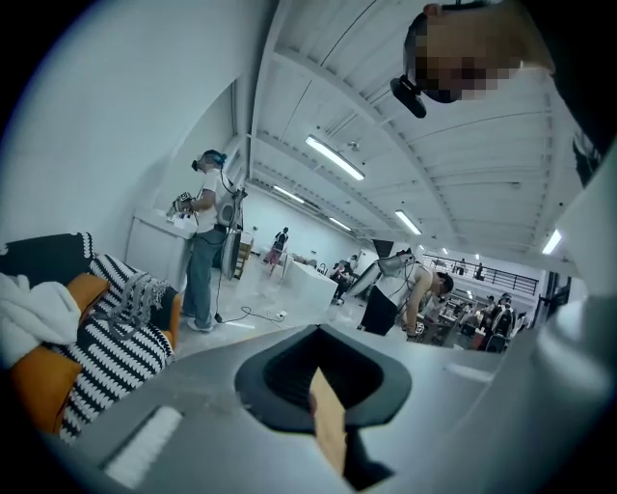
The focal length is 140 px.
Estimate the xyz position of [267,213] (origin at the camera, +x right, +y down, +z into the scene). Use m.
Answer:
(-1.534, -1.208, 4.326)

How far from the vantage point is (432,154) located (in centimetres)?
148.9

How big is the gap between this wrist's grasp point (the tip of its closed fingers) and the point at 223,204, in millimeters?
1136

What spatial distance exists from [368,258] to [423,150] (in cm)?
330.7

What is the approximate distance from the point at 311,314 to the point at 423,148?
3.039m

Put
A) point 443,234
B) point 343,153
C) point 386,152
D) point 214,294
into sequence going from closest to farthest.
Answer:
point 214,294
point 386,152
point 343,153
point 443,234

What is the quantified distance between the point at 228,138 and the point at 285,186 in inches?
90.59

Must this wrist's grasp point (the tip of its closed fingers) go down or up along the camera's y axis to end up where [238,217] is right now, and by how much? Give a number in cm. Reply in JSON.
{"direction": "up", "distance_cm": 33.0}

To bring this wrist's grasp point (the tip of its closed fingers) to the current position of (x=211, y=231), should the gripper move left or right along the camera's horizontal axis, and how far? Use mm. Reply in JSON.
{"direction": "left", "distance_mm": 780}

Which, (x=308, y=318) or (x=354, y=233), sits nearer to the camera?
(x=308, y=318)

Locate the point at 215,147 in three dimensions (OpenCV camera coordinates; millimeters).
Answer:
(-1633, -1701, 1774)

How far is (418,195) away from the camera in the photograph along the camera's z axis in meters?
2.492

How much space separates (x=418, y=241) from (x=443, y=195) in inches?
87.04

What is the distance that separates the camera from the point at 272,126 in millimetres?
2161

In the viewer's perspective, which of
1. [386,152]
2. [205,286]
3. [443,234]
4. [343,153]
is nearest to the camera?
[205,286]

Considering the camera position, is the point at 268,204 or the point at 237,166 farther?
the point at 268,204

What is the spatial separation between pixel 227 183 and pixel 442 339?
4.545 metres

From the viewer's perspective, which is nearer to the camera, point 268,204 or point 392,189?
point 392,189

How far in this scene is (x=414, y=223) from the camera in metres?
3.160

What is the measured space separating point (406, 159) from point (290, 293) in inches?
120.33

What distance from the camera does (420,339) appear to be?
4.630 ft

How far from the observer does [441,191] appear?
203.5 centimetres

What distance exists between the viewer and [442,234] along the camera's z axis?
11.241 feet

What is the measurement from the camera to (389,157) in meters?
1.970

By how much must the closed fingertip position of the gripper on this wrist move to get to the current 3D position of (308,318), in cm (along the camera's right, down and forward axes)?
(-13.1, 97.4, 203.5)

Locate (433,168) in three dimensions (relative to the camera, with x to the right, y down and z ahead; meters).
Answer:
(1.768, -1.283, 1.692)

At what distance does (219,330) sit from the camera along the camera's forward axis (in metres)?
1.115
